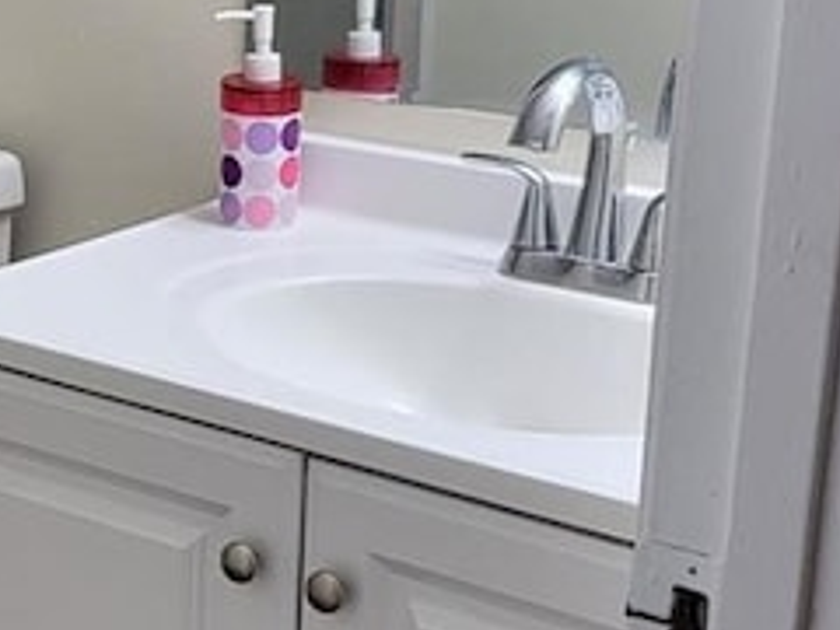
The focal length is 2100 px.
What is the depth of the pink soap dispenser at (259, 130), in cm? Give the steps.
Edge pixels: (260, 3), (259, 230)
Actual span ~ 18.9 cm
Apparent span = sqrt((260 - 259)**2 + (230 - 3)**2) = 227 px
Distance = focal length * actual span / apparent span = 2100 * 18.9 / 227 = 174.8 cm
